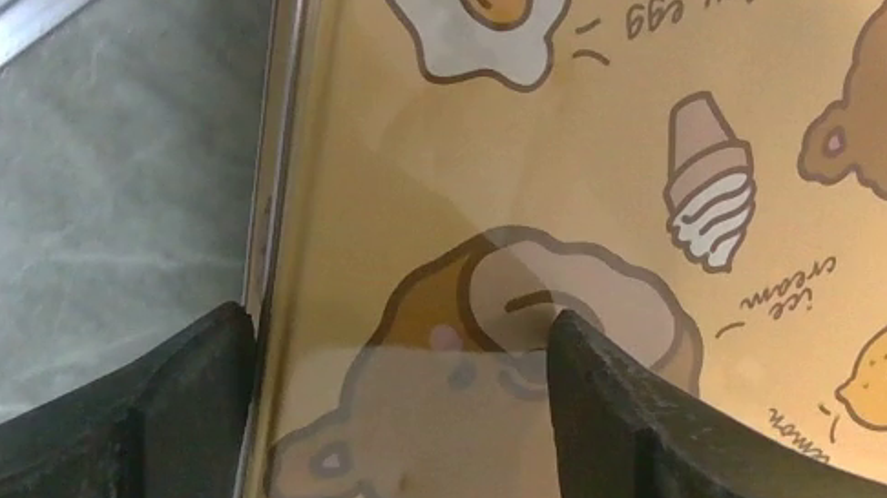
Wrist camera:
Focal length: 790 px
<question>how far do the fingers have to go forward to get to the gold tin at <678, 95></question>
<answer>Approximately 0.031 meters</answer>
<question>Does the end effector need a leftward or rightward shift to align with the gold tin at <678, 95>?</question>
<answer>Right</answer>
